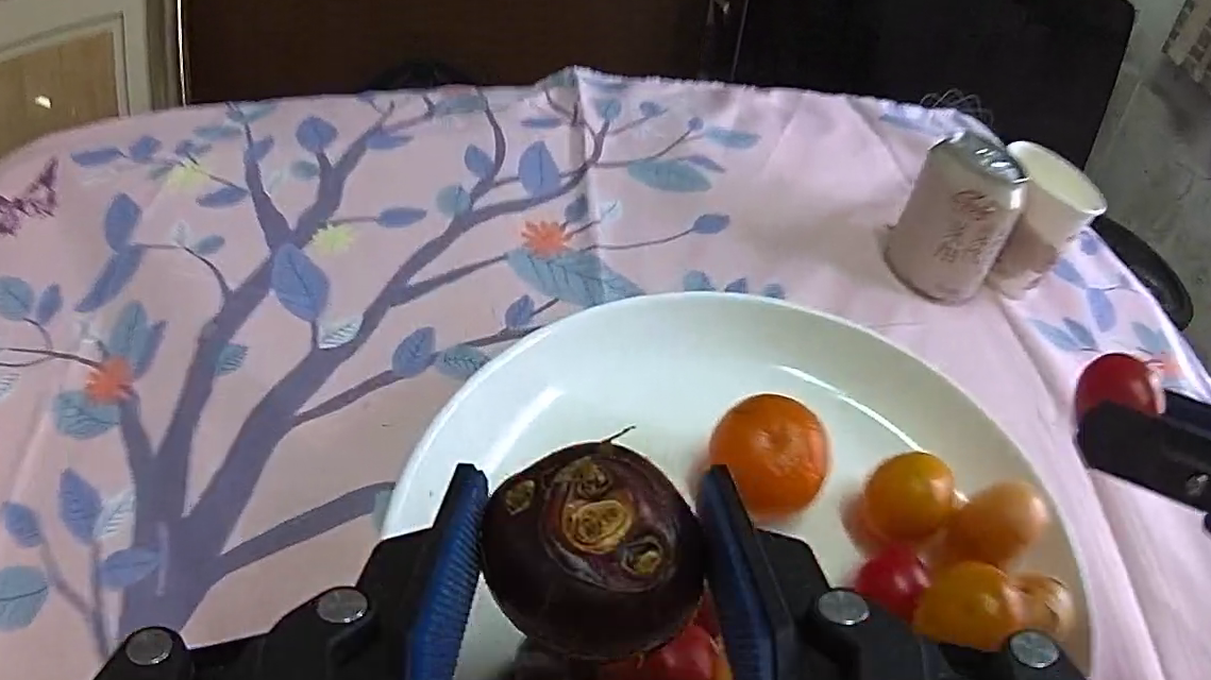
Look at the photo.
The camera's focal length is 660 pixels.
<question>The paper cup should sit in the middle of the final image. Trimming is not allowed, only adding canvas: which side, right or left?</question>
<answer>Right.</answer>
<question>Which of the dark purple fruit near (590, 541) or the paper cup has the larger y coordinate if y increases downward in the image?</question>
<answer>The dark purple fruit.</answer>
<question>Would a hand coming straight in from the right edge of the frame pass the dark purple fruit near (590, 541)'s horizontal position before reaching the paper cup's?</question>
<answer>No.</answer>
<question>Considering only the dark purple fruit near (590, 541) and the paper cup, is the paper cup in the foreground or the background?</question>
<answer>The background.</answer>
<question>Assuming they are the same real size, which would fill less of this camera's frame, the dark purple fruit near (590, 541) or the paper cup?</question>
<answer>The paper cup.</answer>
